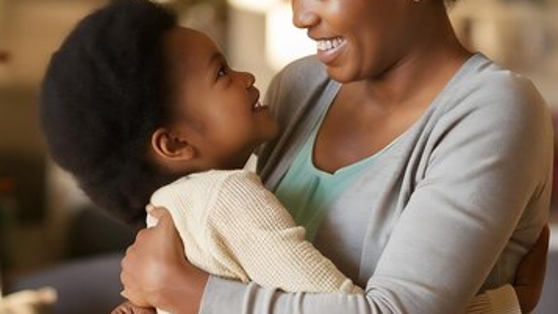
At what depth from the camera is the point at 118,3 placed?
1485 mm

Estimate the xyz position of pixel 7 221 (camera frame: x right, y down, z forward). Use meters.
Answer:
(-1.24, 0.29, 5.46)

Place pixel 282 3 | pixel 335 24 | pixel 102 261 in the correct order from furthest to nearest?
pixel 282 3
pixel 102 261
pixel 335 24

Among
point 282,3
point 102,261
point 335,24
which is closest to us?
point 335,24

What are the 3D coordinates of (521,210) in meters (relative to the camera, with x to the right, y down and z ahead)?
(0.26, 0.06, 1.29)

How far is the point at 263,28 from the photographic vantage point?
207 inches

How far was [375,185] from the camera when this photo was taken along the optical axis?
1.36 metres

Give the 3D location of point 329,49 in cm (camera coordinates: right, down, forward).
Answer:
(6, -12, 136)

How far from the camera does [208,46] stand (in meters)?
1.50

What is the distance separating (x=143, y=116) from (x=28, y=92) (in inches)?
181

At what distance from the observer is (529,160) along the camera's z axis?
1287 mm

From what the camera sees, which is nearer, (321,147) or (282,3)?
(321,147)

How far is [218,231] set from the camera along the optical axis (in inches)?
52.4

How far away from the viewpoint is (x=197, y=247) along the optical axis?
4.41 feet

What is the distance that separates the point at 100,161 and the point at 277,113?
27 cm

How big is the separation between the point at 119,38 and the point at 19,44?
453cm

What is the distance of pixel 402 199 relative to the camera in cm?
132

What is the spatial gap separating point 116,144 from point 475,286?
0.47m

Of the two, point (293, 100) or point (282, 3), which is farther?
point (282, 3)

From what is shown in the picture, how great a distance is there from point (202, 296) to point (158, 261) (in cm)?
7

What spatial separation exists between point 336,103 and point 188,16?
4583mm

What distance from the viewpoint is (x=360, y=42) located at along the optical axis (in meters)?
1.35
